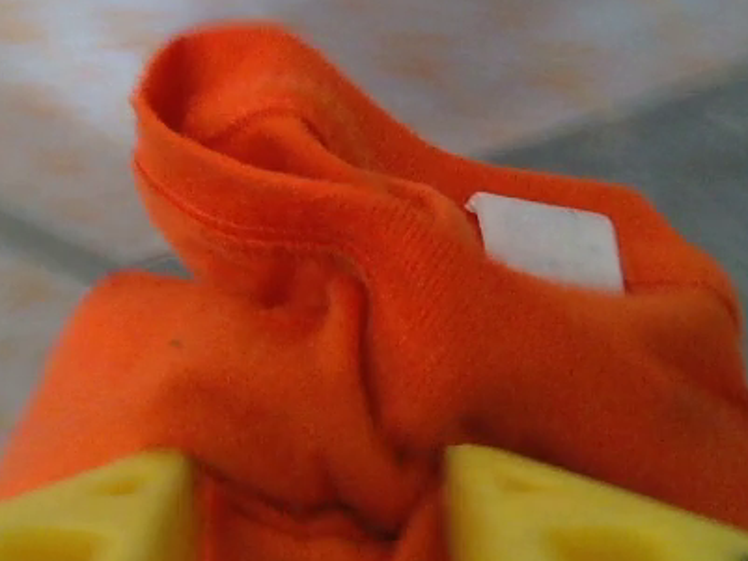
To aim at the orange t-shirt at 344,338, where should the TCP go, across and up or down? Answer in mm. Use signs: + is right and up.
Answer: (3, 13)
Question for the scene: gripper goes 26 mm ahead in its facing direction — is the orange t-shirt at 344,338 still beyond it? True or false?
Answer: false
